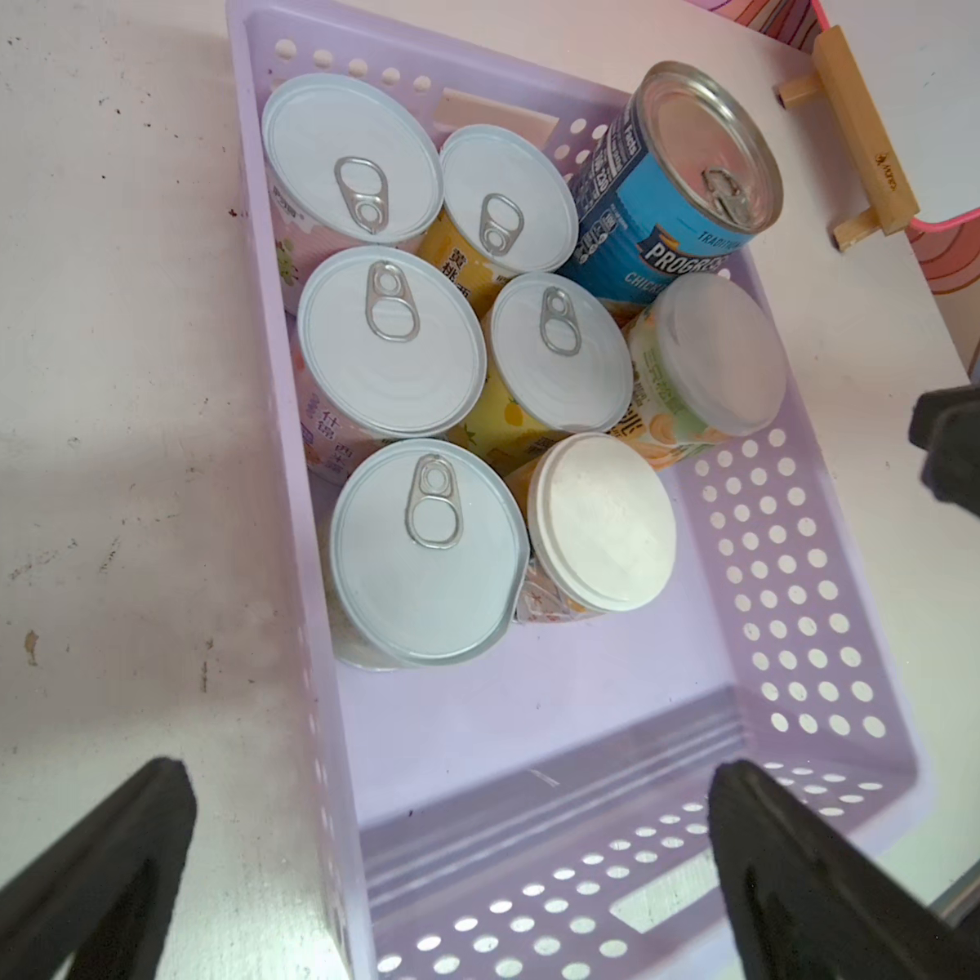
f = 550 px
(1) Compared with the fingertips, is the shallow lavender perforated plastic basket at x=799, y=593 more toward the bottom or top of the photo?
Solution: top
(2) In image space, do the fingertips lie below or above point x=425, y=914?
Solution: above
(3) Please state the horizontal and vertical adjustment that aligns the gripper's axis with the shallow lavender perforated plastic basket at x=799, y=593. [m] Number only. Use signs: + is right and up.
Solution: (0.178, -0.084)
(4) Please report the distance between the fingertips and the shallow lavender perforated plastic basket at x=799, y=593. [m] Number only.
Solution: 0.254
